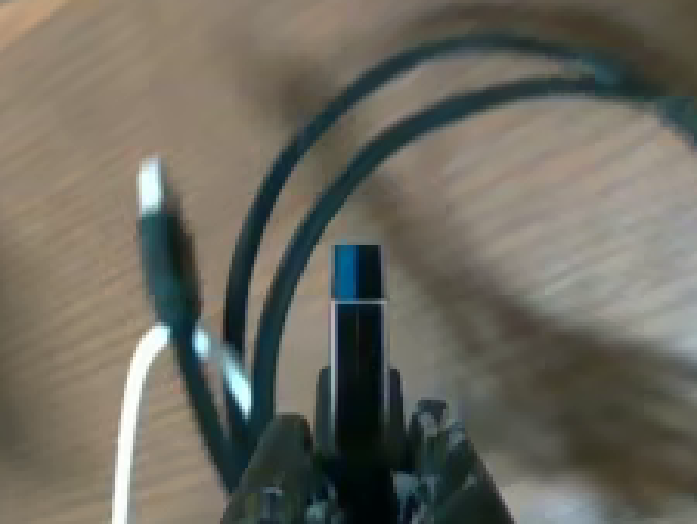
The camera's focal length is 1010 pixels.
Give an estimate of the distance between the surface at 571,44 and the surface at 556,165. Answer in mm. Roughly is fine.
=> roughly 26 millimeters
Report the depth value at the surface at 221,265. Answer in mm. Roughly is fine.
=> roughly 256 millimeters
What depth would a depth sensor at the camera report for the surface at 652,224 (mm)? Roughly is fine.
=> roughly 205 millimeters
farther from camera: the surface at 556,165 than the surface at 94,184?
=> no
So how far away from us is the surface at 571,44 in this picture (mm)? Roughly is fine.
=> roughly 210 millimeters
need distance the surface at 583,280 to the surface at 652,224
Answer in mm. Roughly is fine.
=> roughly 18 millimeters
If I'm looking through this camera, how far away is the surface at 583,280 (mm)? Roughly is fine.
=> roughly 212 millimeters
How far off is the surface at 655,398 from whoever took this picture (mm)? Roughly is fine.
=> roughly 207 millimeters
